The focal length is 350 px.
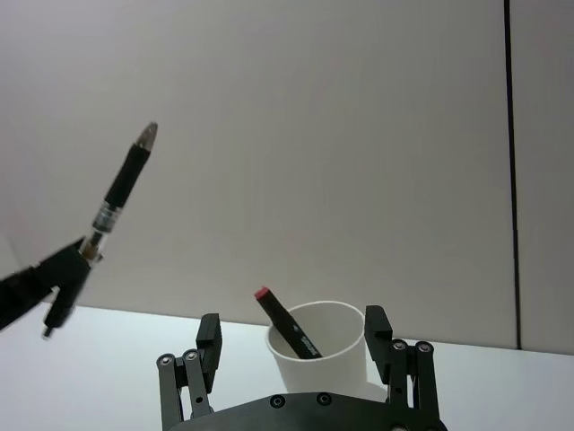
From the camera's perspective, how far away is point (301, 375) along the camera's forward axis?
28.3 centimetres

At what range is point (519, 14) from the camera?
28.8 centimetres

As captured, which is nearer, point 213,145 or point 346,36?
point 346,36

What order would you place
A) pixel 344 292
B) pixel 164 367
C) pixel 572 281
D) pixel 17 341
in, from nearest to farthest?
pixel 164 367 < pixel 572 281 < pixel 344 292 < pixel 17 341

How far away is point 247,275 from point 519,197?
35.7 centimetres

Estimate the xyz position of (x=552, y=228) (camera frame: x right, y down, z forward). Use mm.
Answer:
(255, 12, 334)

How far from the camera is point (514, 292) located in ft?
1.21

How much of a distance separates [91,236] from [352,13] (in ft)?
1.01

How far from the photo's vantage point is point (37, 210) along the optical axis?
0.72 meters

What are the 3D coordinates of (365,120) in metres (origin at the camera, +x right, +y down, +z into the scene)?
(0.085, -0.101, 0.375)

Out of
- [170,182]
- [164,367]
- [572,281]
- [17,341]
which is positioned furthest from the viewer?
[17,341]

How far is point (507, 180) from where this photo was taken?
336 mm

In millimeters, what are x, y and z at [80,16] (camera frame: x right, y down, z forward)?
(-284, -276, 485)

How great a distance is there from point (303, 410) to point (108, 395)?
0.47m

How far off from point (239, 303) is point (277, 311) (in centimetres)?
24.8

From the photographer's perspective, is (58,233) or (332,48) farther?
(58,233)

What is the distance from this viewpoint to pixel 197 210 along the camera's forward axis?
1.728 ft

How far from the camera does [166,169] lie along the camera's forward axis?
20.63 inches

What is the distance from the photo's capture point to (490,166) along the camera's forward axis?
0.34m

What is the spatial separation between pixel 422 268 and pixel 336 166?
153 millimetres

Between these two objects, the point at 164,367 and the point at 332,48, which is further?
the point at 332,48

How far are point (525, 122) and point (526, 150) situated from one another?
25mm

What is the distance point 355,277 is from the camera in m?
0.45
